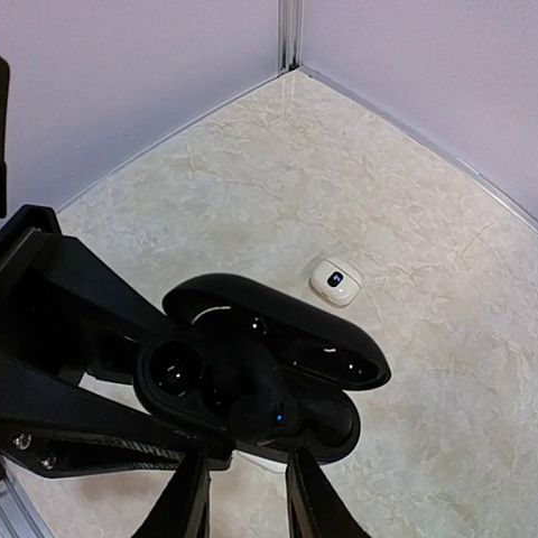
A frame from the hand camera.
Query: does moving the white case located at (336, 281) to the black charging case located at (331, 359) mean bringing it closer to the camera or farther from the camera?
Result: closer
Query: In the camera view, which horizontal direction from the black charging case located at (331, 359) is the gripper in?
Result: left
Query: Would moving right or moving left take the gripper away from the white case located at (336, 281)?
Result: left
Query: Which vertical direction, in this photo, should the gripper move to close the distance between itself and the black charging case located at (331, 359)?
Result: up
